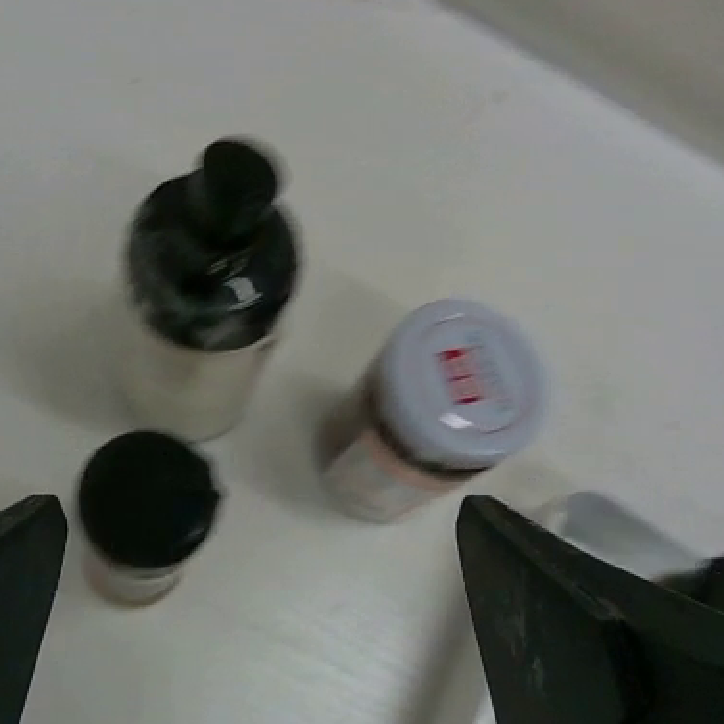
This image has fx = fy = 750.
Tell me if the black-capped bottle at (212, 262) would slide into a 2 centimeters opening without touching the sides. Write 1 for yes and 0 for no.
0
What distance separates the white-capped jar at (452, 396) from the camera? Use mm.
Close to 257 millimeters.
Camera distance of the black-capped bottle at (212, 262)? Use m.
Looks like 0.229 meters.
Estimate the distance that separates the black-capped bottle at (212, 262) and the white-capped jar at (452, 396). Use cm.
Roughly 9.4 centimeters.
